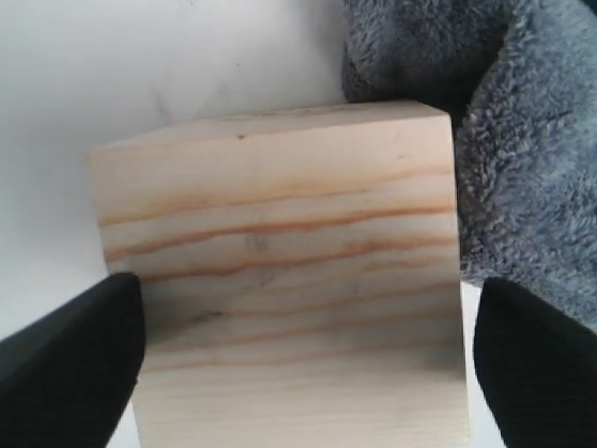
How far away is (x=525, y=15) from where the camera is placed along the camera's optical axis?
0.109 metres

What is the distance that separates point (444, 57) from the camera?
138 mm

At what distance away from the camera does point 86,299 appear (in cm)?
10.3

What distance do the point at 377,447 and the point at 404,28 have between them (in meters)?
0.106

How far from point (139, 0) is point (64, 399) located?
13.9cm

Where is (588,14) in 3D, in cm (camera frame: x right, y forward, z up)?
(6.6, 11.7, 4.8)

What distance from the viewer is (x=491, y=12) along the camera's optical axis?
0.118 metres

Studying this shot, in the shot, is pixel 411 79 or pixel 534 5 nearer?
pixel 534 5

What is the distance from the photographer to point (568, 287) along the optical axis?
0.131m

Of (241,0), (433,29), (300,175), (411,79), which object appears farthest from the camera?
(241,0)

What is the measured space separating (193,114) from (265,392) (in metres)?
0.106

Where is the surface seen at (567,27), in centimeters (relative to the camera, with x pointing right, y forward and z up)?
(5.7, 11.1, 4.2)

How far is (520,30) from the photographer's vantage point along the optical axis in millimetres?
110

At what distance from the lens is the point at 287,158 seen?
10.7 centimetres

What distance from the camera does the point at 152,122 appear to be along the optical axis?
0.191 m

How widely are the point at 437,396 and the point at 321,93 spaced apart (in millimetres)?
109

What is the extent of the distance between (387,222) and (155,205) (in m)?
0.049

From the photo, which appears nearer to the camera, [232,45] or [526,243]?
[526,243]

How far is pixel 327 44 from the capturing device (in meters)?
0.180

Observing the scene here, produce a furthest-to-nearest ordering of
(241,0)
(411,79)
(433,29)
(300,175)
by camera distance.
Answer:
1. (241,0)
2. (411,79)
3. (433,29)
4. (300,175)

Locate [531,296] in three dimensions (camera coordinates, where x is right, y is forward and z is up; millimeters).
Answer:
(47, 107, -14)

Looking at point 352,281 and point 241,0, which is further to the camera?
point 241,0
